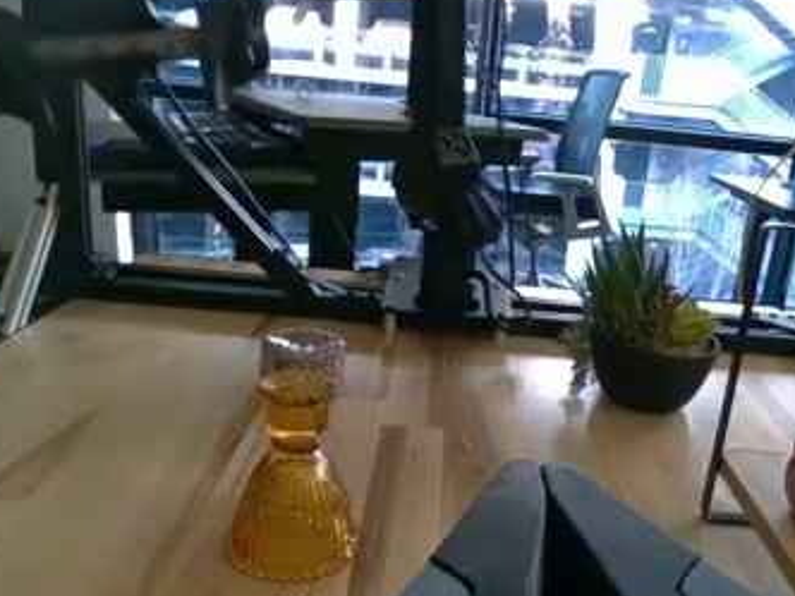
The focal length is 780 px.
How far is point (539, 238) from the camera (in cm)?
324.1
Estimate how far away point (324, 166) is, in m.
1.248
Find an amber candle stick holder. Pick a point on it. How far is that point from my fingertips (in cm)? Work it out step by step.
Where the fingertips would meet: at (549, 491), depth ≈ 10.9 cm
Amber candle stick holder: at (295, 525), depth ≈ 38.4 cm
Ahead = object depth − fingertip depth = 38.4 − 10.9 = 27.5 cm
Right of the fingertips ≈ -9.9 cm
Down from the fingertips ≈ 6.4 cm
Distance = √(ahead² + right² + down²) = √(27.5² + (-9.9)² + 6.4²) = 29.9 cm
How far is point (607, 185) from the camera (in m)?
3.594
